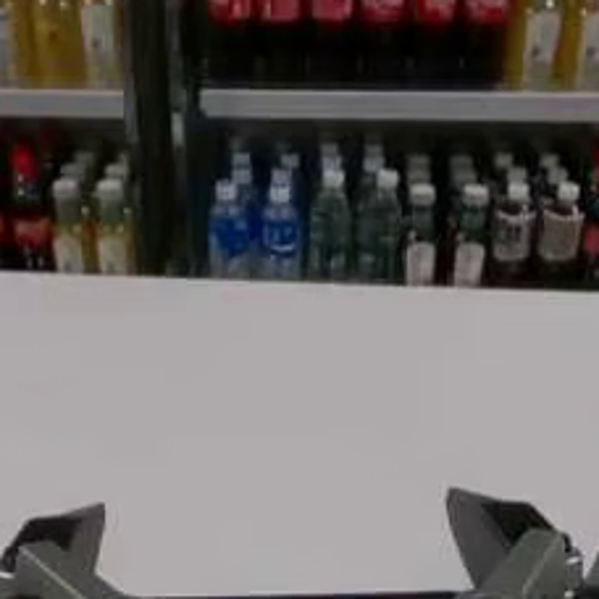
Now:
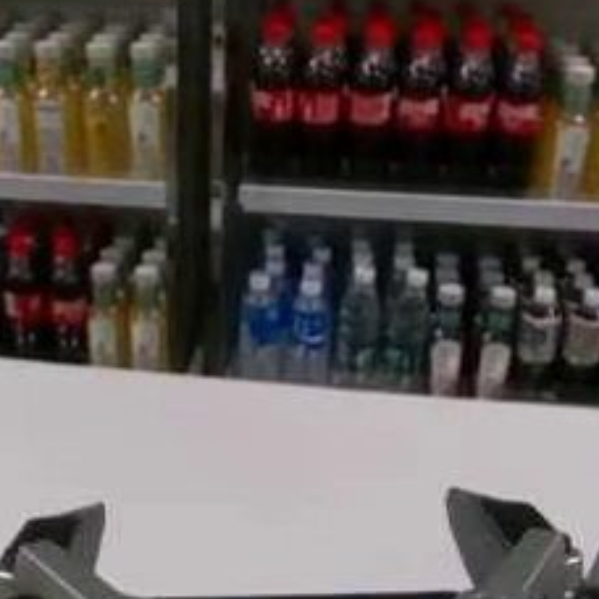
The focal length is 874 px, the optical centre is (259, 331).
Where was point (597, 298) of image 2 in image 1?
[571, 192]
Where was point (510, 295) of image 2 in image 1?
[483, 193]
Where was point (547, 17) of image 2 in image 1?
out of view
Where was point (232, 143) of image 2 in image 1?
[191, 46]
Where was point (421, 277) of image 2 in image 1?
[392, 178]
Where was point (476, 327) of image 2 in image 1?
[449, 227]
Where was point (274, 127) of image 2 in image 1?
[233, 27]
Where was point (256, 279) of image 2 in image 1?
[222, 189]
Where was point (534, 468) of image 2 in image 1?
[507, 355]
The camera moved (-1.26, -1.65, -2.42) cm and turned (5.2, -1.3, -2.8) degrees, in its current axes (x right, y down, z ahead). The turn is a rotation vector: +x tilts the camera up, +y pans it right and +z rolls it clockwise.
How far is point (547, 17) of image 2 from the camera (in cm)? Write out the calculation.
Same point in image 1: out of view, so can't triangulate
Depth by eye ≈ 148.3 cm
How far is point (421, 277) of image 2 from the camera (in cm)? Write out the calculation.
Same point in image 1: (392, 178)
Lens distortion: small
Without the rotation = (392, 178) rotated by (-5.2, 1.3, 2.8) degrees = (416, 265)
Parallax in y = 265 − 277 = -12 px
Pixels from centre = 265 − 331 = -66 px
Depth = (focal length × move down − pixels from centre × move ahead) / parallax = (874 × (-1.65) − (-66) × (-2.42)) / (-12) = (-1442.1 − 159.72) / (-12) = -1601.82 / (-12) = 133.5 cm
